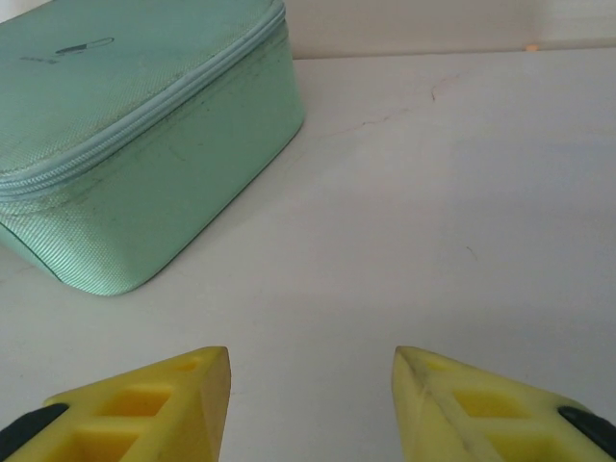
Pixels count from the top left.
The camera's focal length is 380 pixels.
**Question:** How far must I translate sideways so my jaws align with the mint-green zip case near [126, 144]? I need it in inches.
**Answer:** left by 3.5 inches

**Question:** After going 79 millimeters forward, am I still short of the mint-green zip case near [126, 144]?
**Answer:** yes

